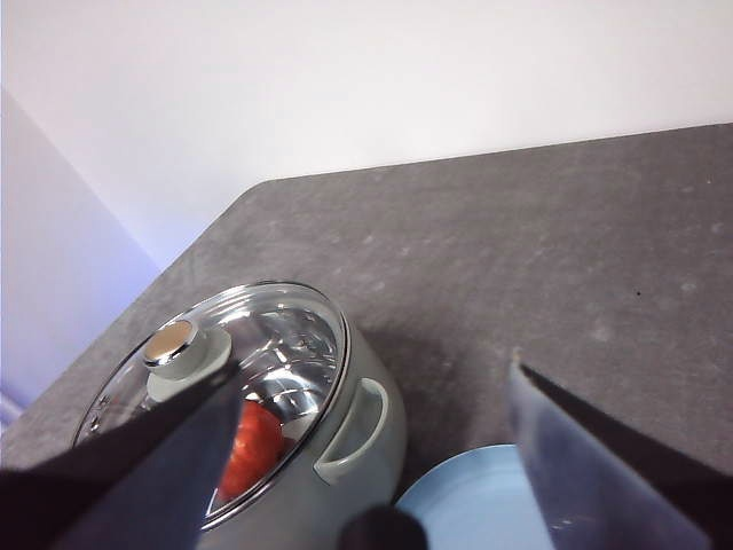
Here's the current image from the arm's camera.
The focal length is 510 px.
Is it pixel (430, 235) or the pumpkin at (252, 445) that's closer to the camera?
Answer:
the pumpkin at (252, 445)
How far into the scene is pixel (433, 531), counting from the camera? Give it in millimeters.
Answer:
388 mm
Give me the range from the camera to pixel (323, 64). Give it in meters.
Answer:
0.807 m
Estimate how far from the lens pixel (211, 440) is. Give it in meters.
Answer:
0.106 m
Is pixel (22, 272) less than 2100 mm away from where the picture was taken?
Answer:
yep
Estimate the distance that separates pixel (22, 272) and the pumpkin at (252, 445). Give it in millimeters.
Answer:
1185 mm
